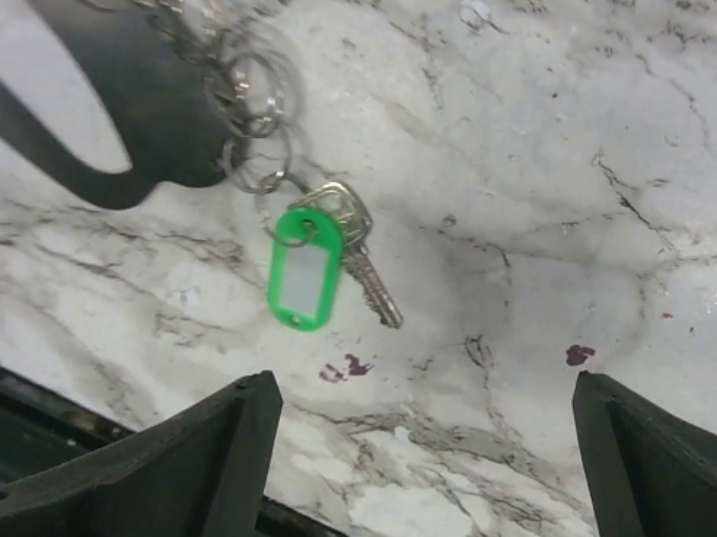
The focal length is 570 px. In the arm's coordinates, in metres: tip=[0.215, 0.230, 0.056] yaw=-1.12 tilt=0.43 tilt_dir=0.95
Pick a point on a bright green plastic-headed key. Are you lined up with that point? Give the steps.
Bright green plastic-headed key: at (303, 272)
Spot straight below the gripper: (457, 310)
Gap right in the picture ≈ -0.052 m
Gap up in the picture ≈ 0.010 m
Picture right, in the arm's axes = (cos(yaw), sin(yaw)) = (cos(-1.12), sin(-1.12)) = (0.436, -0.900)
Picture up, in the arm's axes = (-sin(yaw), cos(yaw)) = (0.900, 0.436)
Move = gap right × picture right + gap up × picture up = -0.052 × (0.436, -0.900) + 0.010 × (0.900, 0.436) = (-0.014, 0.051) m
Target = tip + move = (0.215, 0.230) + (-0.014, 0.051) = (0.201, 0.281) m
Length of the move = √((-0.014)² + 0.051²) = 0.053 m
Lined up (within 0.02 m)? 0.053 ≥ 0.02, so no
